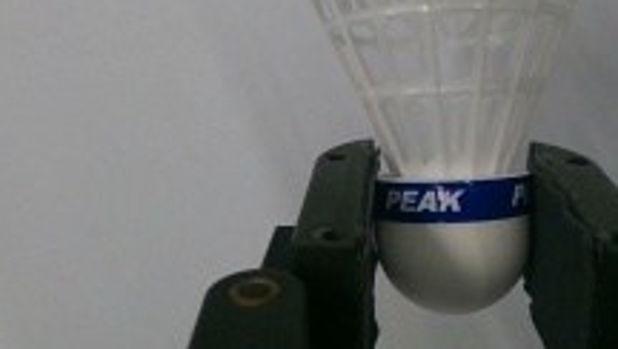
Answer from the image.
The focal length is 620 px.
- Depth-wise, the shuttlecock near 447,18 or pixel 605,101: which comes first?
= shuttlecock near 447,18
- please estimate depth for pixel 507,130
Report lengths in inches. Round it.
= 3
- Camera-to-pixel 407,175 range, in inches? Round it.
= 3
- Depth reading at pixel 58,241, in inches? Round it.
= 7
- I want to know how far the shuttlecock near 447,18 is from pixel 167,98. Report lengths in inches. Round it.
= 5
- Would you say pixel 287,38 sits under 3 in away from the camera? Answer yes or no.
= no
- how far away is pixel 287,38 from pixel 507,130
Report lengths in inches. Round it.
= 5
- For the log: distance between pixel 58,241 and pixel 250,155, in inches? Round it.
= 2
